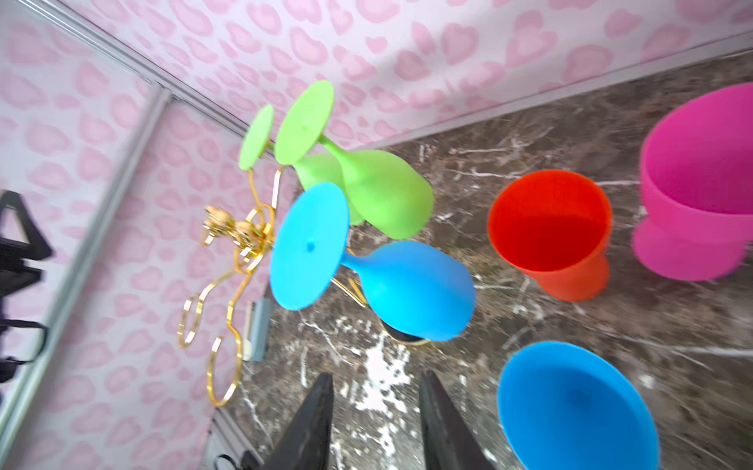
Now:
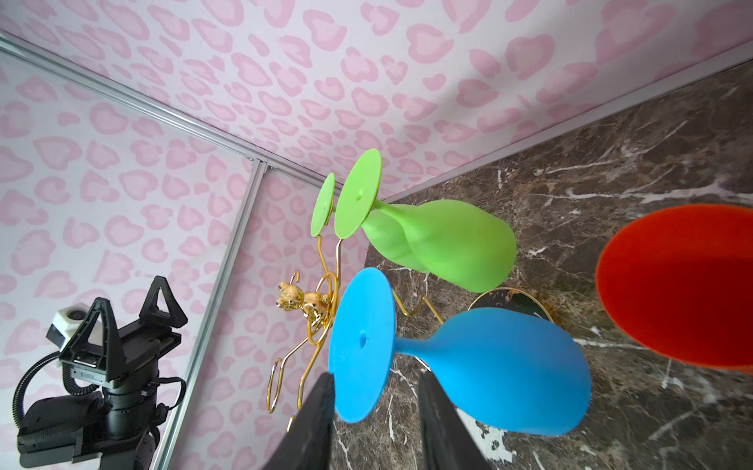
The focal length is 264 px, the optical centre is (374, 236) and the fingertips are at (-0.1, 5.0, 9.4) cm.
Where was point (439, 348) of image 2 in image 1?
[374, 265]
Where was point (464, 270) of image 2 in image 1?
[391, 215]
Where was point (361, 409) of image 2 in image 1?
[303, 299]
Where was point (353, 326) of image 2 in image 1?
[297, 237]
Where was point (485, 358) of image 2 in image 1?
[406, 275]
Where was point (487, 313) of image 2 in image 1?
[411, 244]
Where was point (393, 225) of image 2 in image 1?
[331, 167]
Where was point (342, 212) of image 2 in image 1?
[284, 140]
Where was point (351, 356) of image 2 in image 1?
[296, 262]
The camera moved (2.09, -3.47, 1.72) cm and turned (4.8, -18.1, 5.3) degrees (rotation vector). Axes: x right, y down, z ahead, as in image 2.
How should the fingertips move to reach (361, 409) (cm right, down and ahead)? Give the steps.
Match in image 1: (303, 299)
Lens distortion: small
With the camera's turn undone = (303, 299) rotated by (-4.8, 18.1, -5.3) degrees = (394, 323)
Shift in y = 323 - 409 = -86 px
Pixels from centre = 323 - 236 = 87 px
Depth = (focal length · move down - pixels from centre · move ahead) / shift = (264 · (-3.47) - 87 · 1.72) / (-86) = (-916.08 - 149.64) / (-86) = -1065.72 / (-86) = 12.4 cm
Right of the camera ≈ -0.6 cm
Down from the camera ≈ 7.6 cm
From the fingertips = (right, down, depth) - fingertips = (-0.6, 7.6, 12.4) - (-0.1, 5.0, 9.4) = (-0.5, 2.6, 3.0) cm
If I closed now, would that point be between the fingertips? no
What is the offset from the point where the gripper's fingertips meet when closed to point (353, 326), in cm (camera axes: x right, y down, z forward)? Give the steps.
Match in image 1: (297, 237)
Lens distortion: small, but non-square pixels can throw off triangulation
Estimated depth ≈ 16.3 cm
Right of the camera ≈ -1.3 cm
Down from the camera ≈ 5.2 cm
From the fingertips = (right, down, depth) - fingertips = (-1.3, 5.2, 16.3) - (-0.1, 5.0, 9.4) = (-1.2, 0.2, 6.9) cm
If I closed now, would that point be between the fingertips? no
